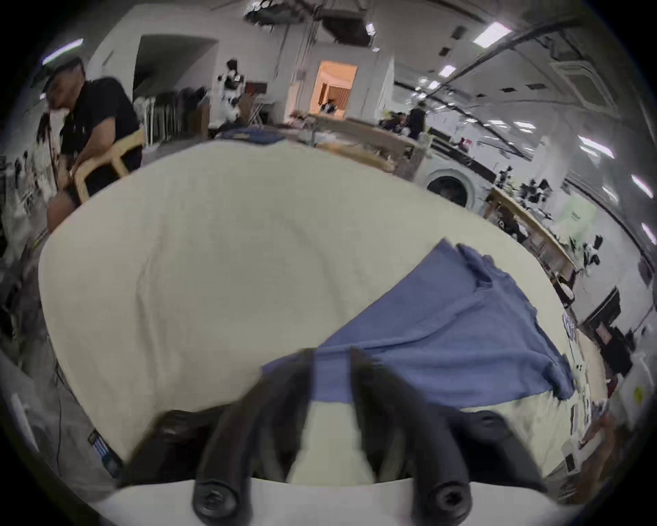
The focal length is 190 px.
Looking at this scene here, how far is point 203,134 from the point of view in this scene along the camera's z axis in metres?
2.993

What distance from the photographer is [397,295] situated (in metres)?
0.281

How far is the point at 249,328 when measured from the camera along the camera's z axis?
19.8 centimetres

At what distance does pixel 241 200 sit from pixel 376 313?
335mm

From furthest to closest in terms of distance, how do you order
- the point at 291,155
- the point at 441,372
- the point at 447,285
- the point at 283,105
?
the point at 283,105 > the point at 291,155 > the point at 447,285 > the point at 441,372

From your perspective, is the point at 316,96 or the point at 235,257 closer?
the point at 235,257

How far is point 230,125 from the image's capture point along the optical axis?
245.7 centimetres

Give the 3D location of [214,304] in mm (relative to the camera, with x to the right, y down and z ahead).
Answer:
(-137, 49, 204)

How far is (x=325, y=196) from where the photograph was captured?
1.523 ft

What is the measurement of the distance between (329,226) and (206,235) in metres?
0.224

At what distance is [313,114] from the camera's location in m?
1.116

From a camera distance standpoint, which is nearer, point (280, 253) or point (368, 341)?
point (368, 341)

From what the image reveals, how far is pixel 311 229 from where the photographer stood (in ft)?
1.147

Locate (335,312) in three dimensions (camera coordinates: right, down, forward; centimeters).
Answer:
(0.8, 6.1, 24.0)

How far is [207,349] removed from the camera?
0.167 meters

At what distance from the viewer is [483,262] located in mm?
381

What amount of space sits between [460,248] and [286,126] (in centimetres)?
577.3

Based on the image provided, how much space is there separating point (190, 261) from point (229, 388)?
0.600 feet

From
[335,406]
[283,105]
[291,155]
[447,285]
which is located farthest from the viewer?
[283,105]

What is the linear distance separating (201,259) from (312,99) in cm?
673.6

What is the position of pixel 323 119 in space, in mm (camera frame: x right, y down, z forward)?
(-35, -1041, 1161)

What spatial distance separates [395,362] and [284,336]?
13.1 cm

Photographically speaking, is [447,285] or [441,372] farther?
[447,285]
